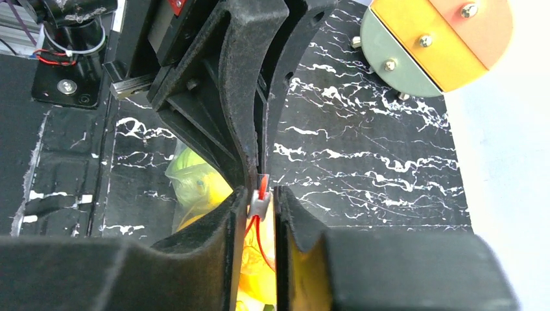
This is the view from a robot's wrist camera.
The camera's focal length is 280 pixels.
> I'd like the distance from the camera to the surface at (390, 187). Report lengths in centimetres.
The surface at (390, 187) sits about 53.9 centimetres away.
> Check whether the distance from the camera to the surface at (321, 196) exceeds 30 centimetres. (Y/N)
Y.
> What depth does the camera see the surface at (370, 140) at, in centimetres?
Roughly 55.2 centimetres from the viewpoint.
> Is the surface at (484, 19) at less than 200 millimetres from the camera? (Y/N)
N.
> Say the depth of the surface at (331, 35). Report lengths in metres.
That's 0.588 metres.
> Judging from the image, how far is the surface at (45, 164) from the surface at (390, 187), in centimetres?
It's about 53.7 centimetres.
